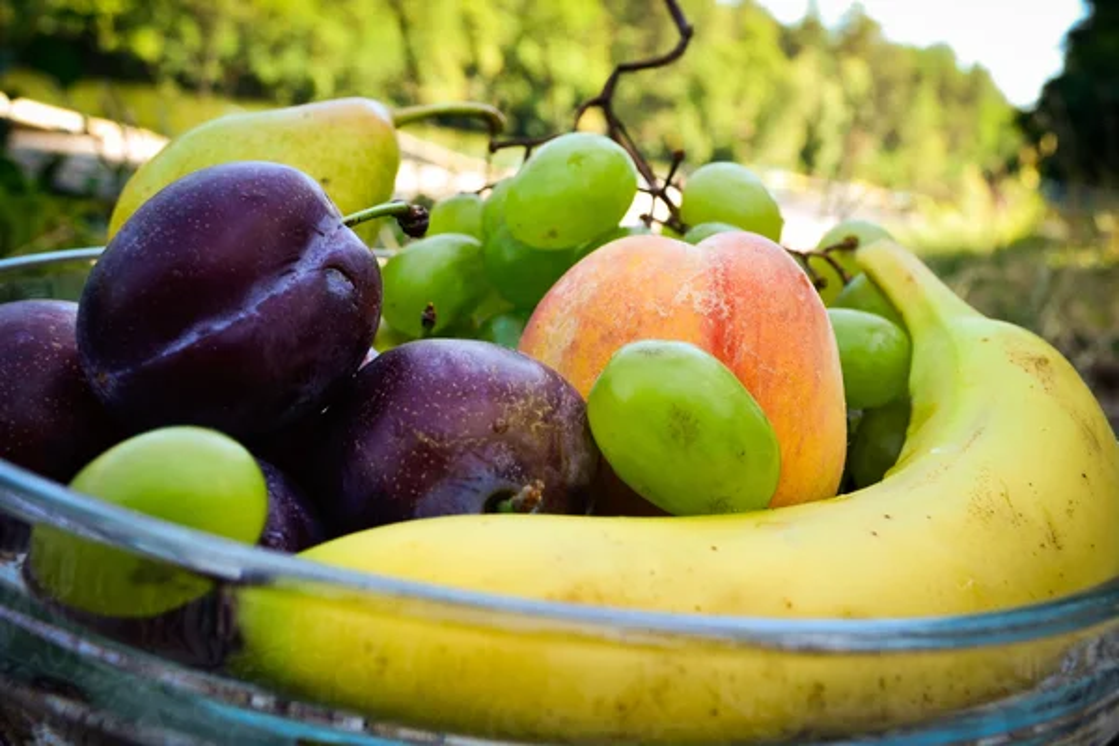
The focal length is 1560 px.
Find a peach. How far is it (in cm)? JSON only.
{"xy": [718, 321], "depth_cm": 27.5}
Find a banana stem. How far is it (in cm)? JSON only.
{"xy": [911, 286], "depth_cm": 34.0}
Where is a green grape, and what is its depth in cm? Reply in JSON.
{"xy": [159, 493], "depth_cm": 21.0}
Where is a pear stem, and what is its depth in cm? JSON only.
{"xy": [452, 110], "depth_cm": 39.0}
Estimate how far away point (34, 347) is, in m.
0.248
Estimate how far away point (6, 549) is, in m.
0.202
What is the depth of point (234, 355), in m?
0.238
